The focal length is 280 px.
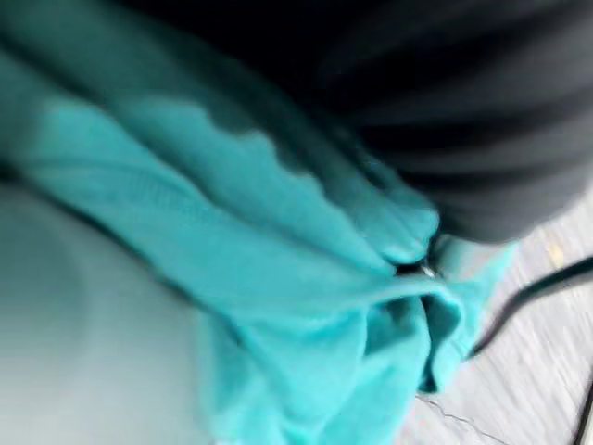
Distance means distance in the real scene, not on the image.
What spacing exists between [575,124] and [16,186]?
13.4cm

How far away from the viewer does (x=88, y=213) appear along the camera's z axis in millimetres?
70

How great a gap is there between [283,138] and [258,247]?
0.035 m

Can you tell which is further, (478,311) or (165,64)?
(478,311)

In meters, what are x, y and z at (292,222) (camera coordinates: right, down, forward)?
(-0.004, -0.003, 0.083)

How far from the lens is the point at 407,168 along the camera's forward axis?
0.295 feet

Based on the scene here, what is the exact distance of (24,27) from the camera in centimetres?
6.5

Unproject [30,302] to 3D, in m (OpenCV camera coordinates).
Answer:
(-0.060, 0.016, 0.061)

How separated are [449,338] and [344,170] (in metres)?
0.108

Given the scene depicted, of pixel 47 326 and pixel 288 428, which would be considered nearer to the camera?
pixel 47 326

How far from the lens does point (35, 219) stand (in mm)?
67

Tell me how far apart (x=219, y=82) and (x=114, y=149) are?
0.105 feet

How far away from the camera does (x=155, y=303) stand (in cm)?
7.5

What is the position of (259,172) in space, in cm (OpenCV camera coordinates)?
(-1.2, -1.6, 7.8)

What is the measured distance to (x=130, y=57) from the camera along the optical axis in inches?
2.76

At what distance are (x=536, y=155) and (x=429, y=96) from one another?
1.30 inches

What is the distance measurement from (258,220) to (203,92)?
36 millimetres

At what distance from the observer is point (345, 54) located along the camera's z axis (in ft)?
0.229

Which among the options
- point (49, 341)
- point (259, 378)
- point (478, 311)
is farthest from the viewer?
point (478, 311)

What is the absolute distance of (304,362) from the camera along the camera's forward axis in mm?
85

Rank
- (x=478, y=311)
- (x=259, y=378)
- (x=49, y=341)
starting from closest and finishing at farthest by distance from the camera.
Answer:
(x=49, y=341)
(x=259, y=378)
(x=478, y=311)

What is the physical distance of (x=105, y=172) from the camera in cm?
6.9

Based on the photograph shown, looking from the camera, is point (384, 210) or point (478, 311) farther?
point (478, 311)
